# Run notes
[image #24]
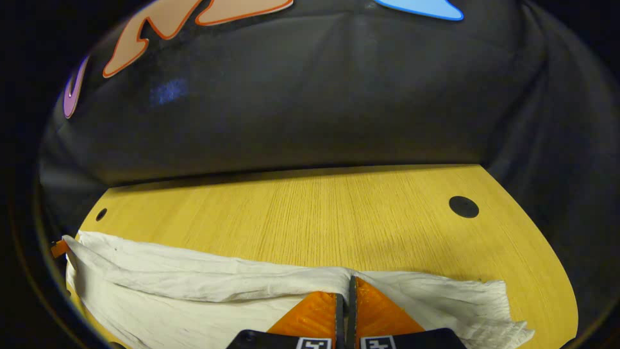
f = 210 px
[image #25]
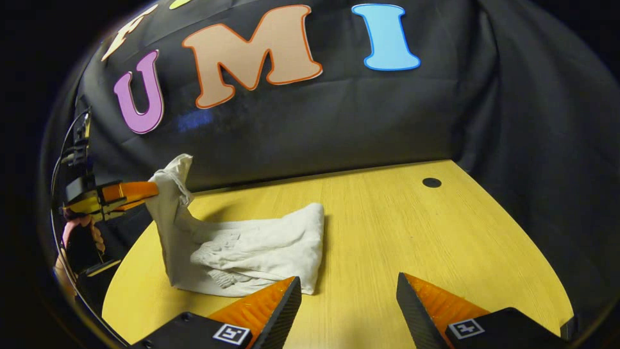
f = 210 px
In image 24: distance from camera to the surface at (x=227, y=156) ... 0.32 meters
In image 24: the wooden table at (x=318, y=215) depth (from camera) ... 0.26 meters
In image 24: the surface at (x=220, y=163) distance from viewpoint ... 0.33 meters
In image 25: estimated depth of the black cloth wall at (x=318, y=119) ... 0.59 meters
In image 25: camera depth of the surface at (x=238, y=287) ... 0.33 meters
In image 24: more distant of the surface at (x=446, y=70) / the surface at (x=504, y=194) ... the surface at (x=504, y=194)
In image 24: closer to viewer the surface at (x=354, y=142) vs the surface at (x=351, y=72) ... the surface at (x=351, y=72)
